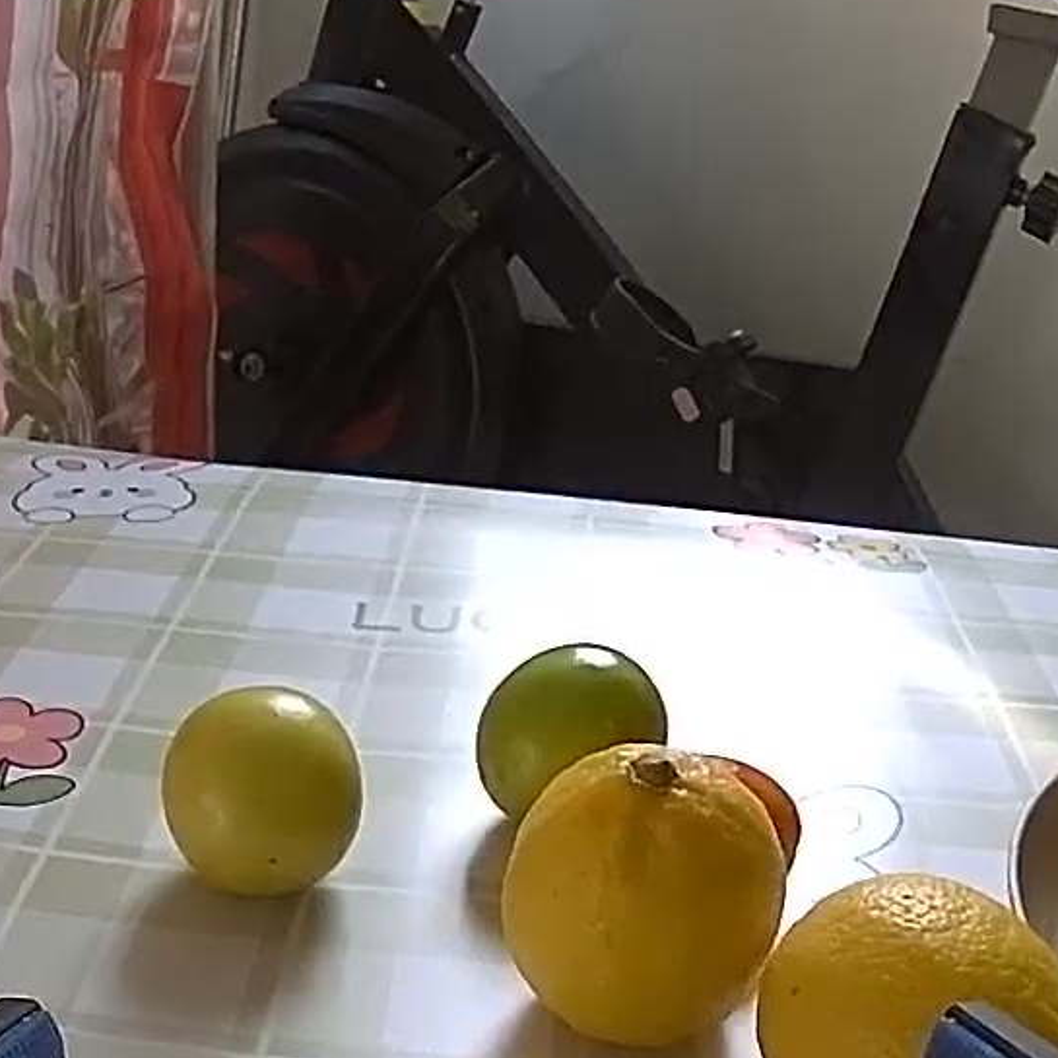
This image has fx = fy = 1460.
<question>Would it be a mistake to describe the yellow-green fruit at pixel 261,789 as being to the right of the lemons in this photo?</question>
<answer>yes</answer>
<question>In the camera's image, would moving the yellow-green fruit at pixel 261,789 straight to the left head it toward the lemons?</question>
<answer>no</answer>
